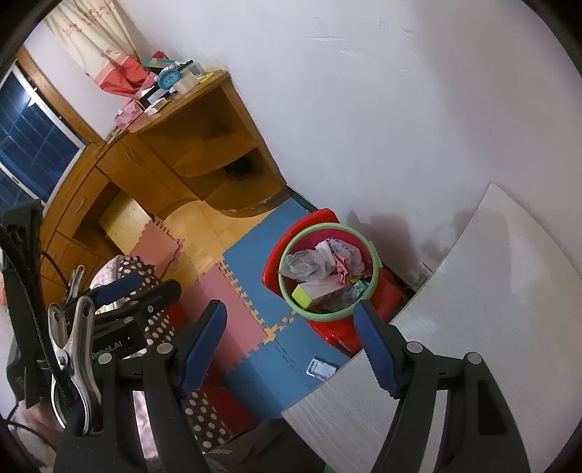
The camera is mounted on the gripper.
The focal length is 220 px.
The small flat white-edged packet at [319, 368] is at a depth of 874 mm.
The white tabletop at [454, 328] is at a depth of 183 mm.
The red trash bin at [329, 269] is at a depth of 569 mm.
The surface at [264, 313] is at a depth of 1063 mm.
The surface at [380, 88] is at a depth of 270 mm.
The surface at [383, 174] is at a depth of 454 mm.
